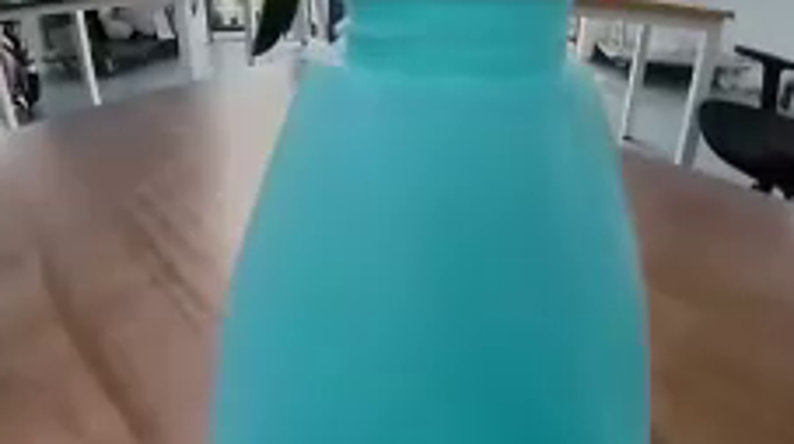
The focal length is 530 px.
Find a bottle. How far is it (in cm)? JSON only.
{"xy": [431, 435], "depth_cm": 5.7}
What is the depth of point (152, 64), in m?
3.918
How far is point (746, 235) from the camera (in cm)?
27.2
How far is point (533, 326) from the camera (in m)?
0.059
